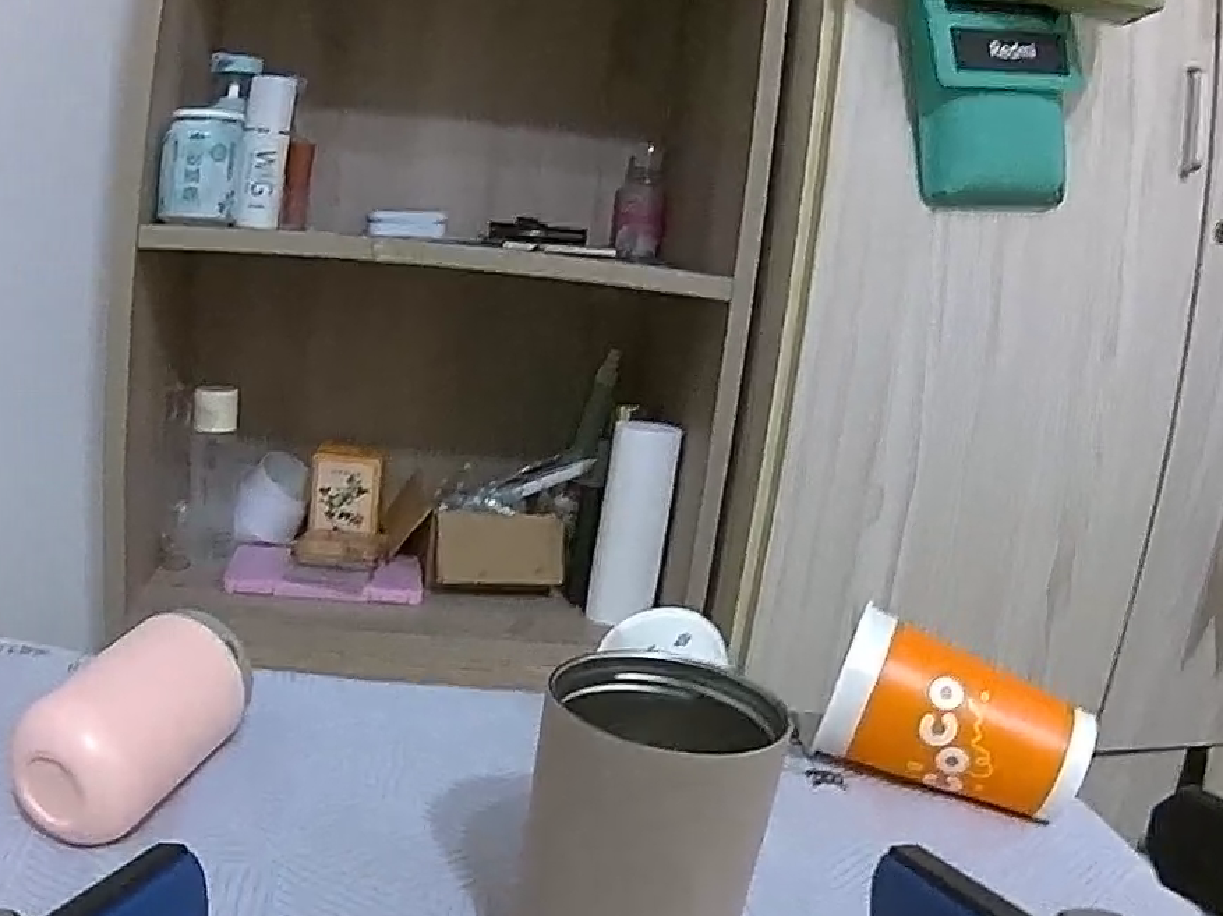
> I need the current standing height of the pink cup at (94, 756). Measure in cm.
6.0
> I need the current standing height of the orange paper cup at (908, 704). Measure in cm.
7.3
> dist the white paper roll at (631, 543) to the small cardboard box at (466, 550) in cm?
14.7
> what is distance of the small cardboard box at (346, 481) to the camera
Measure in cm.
97.9
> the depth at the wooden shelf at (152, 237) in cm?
71.2
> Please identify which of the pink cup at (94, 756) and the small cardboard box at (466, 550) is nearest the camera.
pink cup
